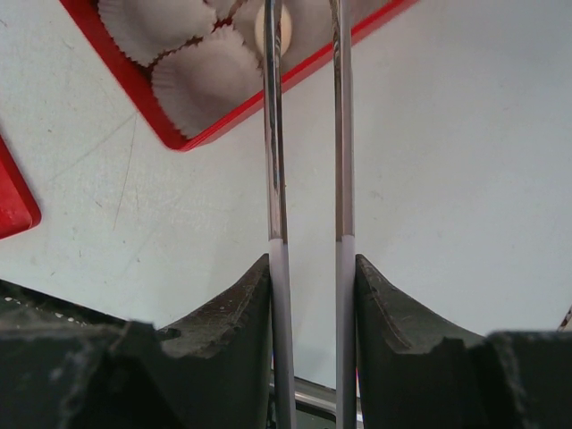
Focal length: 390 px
- range to the spot at pixel <121, 159>: 356 millimetres
- range to the spot at pixel <239, 344>: 82 millimetres
- the spot at pixel <15, 281> distance from lens: 410 millimetres
- Euclidean the spot at pixel <15, 281>–the spot at pixel <239, 344>: 424 millimetres
- depth of the spot at pixel <384, 297>: 96 millimetres
